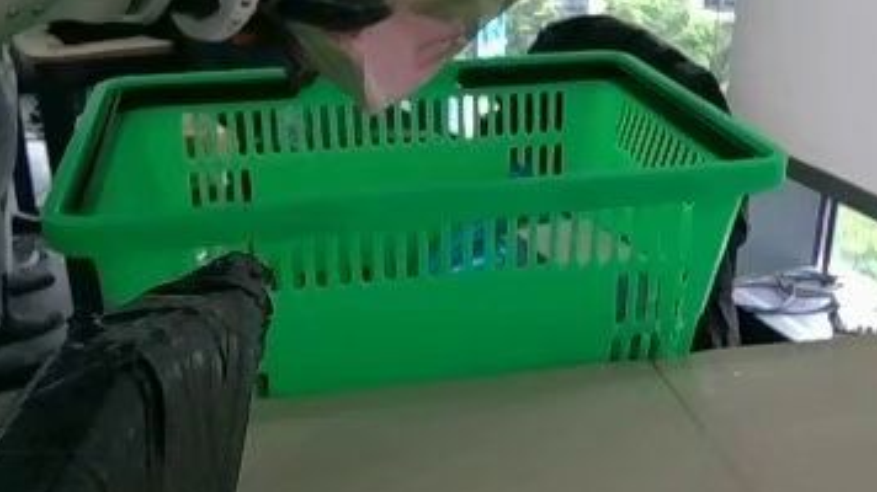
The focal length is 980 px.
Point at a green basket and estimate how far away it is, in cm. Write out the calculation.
Location: (402, 269)
Edge pixels: (56, 244), (737, 209)
Size in pixels = √((737 − 56)² + (244 − 209)²) = 682 px
True size ≈ 35.1 cm
Depth = focal length × true size ÷ size in pixels = 980 × 35.1 ÷ 682 = 50.4 cm
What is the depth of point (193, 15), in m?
0.419
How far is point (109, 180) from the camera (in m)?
0.541
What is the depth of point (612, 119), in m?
0.739
